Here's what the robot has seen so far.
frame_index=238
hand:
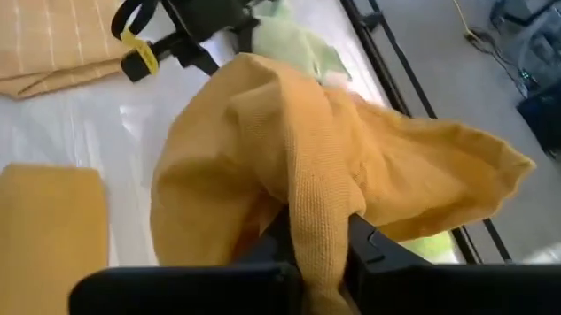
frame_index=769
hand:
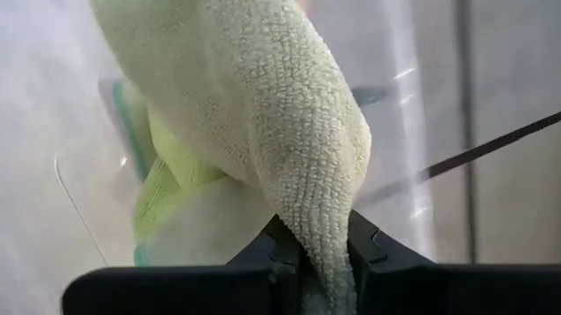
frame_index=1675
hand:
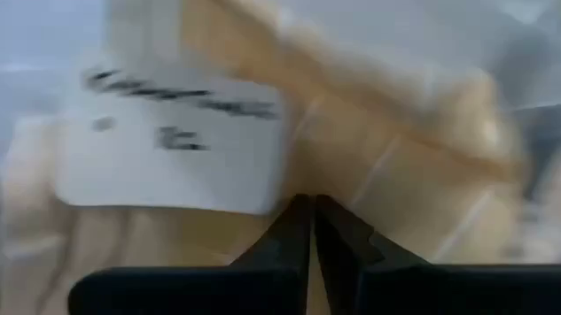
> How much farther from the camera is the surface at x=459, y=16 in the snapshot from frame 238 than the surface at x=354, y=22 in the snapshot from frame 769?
89.8 inches
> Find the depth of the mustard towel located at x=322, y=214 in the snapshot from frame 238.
2.8 inches
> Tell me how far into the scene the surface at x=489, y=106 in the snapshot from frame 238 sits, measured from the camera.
87.5 inches
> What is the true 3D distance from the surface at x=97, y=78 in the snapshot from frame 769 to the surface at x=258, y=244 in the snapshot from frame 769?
9.1 inches
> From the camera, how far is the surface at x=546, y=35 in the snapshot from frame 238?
90.4 inches
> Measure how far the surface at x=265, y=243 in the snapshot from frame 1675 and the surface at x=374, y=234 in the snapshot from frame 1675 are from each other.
1.1 inches
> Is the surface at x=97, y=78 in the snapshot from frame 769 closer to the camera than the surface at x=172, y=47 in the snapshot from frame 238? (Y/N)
Y
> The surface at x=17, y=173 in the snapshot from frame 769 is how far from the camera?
8.9 inches
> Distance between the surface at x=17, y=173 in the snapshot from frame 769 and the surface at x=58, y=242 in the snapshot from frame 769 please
2.5 inches
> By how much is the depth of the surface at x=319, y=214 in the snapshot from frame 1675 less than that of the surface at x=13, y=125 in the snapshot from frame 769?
5.0 inches
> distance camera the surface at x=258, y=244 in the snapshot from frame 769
2.6 inches
